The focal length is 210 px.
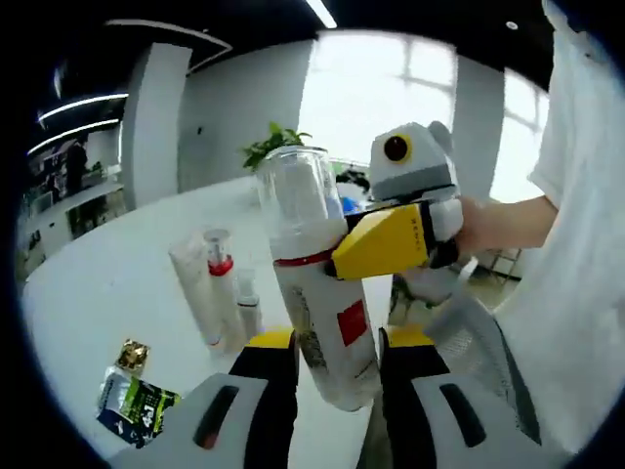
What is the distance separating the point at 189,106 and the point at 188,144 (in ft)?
2.070

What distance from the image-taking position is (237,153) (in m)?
2.358

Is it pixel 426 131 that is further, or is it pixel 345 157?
pixel 345 157

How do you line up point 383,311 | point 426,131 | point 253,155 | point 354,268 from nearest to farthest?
point 354,268 → point 426,131 → point 383,311 → point 253,155

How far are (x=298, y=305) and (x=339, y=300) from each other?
0.055 feet

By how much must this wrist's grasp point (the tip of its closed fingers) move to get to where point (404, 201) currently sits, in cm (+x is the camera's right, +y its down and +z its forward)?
(6.5, -8.4, 4.3)

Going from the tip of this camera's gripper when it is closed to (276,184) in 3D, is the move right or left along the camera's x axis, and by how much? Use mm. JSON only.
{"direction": "left", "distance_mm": 19}

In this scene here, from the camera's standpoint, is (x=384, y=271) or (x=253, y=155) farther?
(x=253, y=155)

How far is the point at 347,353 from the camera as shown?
85 millimetres

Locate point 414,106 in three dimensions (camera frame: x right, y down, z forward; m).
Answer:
(0.877, -1.420, 1.736)

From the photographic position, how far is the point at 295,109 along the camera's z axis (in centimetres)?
202.7

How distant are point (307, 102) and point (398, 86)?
1.047 metres

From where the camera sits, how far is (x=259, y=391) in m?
0.053

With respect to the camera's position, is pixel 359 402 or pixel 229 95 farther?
pixel 229 95

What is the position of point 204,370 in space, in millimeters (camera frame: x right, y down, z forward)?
(-179, 182, 206)

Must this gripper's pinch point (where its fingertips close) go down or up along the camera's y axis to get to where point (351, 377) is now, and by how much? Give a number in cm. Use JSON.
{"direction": "down", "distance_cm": 1.8}

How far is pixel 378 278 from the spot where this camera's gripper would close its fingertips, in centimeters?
37.4

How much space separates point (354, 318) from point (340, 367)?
2.7cm

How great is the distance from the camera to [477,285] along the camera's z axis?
174.4cm

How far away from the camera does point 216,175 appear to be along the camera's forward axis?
2521 millimetres

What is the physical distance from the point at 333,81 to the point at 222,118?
1565 mm

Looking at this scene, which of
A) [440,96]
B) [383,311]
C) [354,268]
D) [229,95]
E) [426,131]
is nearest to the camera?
[354,268]

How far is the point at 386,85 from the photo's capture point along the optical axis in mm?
1707

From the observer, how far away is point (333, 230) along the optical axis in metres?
0.080

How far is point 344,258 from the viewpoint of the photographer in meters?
0.071

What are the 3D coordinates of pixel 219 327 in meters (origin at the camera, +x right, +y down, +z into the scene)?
(-0.157, 0.121, 0.239)

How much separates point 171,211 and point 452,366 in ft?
3.384
